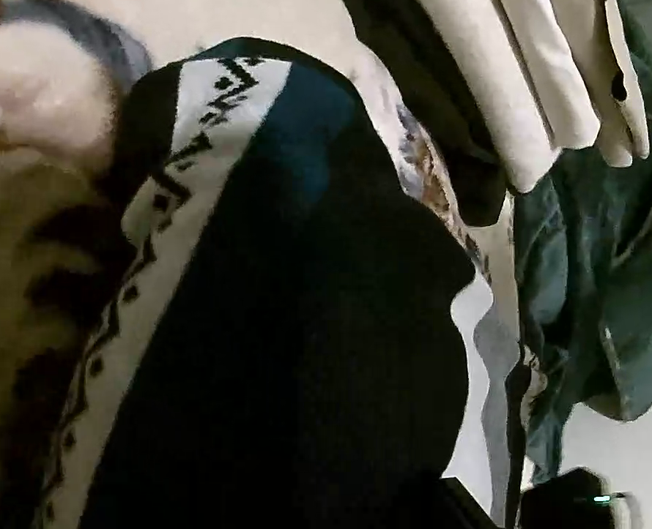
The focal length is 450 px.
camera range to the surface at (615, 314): 580 mm
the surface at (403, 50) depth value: 240 mm
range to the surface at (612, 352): 612 mm
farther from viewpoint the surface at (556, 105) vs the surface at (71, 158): the surface at (556, 105)
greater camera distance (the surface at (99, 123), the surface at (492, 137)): the surface at (492, 137)
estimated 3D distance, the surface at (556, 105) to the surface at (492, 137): 50 mm
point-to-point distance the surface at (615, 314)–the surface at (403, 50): 549 mm
